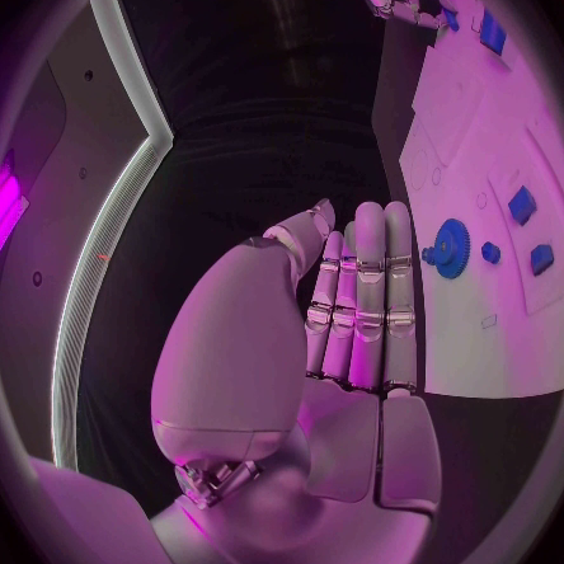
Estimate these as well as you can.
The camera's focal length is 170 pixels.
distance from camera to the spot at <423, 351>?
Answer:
20.3 cm
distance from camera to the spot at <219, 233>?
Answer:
79.5 cm
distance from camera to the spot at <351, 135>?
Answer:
81.3 cm
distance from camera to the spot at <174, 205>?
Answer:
94.6 cm
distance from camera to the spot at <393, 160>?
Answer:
34.8 cm
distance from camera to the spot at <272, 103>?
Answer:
95.4 cm
